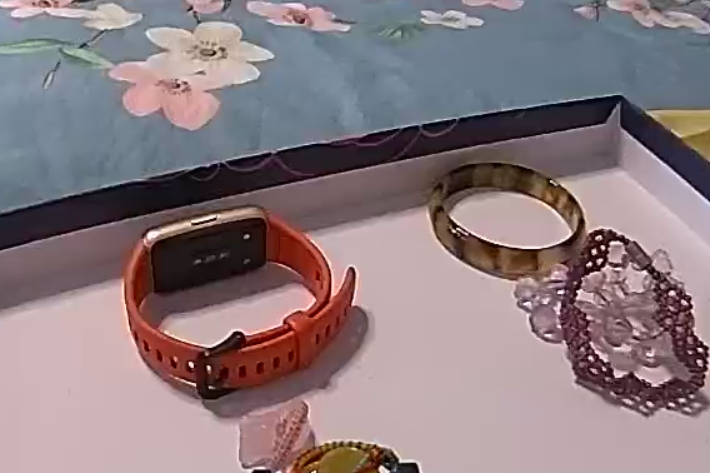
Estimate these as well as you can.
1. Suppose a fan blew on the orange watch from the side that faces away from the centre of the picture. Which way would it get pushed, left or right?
right
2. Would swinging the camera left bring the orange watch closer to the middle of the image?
yes
